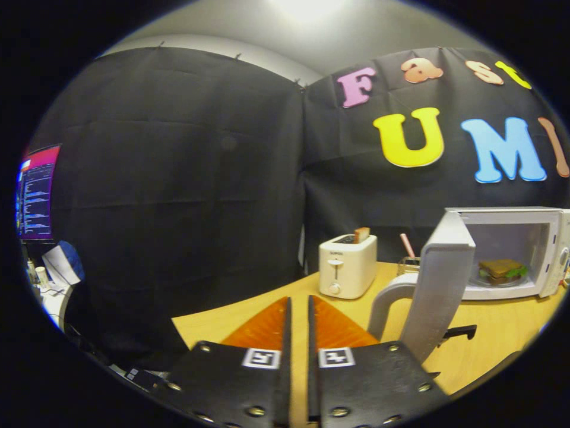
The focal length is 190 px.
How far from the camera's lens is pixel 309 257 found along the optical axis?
106.5 centimetres

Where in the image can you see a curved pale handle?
(391, 300)

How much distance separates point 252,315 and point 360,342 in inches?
13.56

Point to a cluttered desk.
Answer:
[52,291]

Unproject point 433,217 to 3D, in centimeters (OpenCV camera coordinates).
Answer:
(54.4, 1.0, 56.9)

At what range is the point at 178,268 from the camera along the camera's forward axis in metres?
0.676

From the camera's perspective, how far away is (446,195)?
0.523 metres

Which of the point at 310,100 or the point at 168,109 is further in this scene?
the point at 310,100

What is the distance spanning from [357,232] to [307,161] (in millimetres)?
676

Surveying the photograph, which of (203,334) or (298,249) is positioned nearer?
(203,334)

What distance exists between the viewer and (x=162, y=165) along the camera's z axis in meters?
0.653

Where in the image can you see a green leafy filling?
(523, 271)

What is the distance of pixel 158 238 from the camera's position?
0.641 metres

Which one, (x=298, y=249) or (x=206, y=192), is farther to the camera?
(x=298, y=249)

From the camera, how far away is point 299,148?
1039mm

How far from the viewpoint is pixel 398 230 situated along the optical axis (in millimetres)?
686

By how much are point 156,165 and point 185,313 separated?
71.4 centimetres

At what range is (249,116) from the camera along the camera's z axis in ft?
2.857

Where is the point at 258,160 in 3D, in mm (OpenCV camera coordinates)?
(-131, -297, 904)

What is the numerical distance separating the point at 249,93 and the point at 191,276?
3.523ft
